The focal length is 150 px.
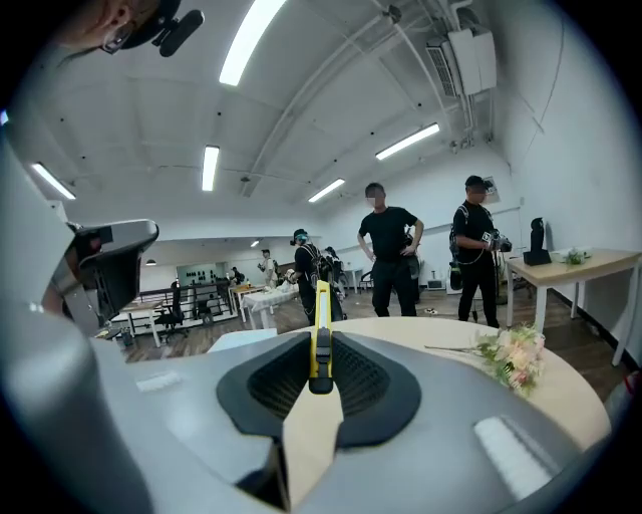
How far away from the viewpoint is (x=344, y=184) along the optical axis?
4.484 m

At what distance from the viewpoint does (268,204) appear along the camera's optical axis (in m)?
4.624

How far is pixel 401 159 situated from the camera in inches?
129.45

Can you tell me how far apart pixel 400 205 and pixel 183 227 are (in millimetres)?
5766

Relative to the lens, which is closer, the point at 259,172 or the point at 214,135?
the point at 214,135

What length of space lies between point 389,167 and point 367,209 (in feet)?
4.696

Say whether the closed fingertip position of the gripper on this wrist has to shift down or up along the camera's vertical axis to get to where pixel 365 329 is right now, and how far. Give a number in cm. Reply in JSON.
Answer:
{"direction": "down", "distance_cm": 26.1}

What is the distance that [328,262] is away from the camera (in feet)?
6.089

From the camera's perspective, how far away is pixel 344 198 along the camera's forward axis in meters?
5.195

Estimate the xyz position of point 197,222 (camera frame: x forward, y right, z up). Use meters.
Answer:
(3.210, -3.192, 0.875)

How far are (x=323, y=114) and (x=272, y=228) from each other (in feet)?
11.210

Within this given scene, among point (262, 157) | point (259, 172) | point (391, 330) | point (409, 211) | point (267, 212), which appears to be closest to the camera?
point (391, 330)

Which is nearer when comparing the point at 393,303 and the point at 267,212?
the point at 393,303

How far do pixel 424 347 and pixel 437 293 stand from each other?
364.7 centimetres

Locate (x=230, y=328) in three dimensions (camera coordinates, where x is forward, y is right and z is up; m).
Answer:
(2.648, -1.857, -1.475)

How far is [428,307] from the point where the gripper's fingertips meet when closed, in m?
3.167

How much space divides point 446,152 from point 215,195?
6147 millimetres

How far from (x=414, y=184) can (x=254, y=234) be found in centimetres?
471.0

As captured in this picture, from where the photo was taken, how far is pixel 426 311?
223.9 centimetres

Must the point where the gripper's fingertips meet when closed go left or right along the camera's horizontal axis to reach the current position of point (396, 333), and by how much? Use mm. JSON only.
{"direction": "right", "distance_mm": 293}

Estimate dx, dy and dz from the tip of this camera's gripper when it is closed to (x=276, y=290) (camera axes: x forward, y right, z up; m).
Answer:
(2.015, -0.647, -0.444)

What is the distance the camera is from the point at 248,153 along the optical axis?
271.8 cm

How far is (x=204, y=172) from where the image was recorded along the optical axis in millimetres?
1934

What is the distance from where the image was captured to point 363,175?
4.047 metres

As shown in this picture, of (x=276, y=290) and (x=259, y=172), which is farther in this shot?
(x=259, y=172)

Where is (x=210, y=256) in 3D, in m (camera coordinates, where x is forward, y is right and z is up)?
(5.927, -4.996, -0.004)

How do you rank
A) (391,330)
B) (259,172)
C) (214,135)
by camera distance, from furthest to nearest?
(259,172)
(214,135)
(391,330)
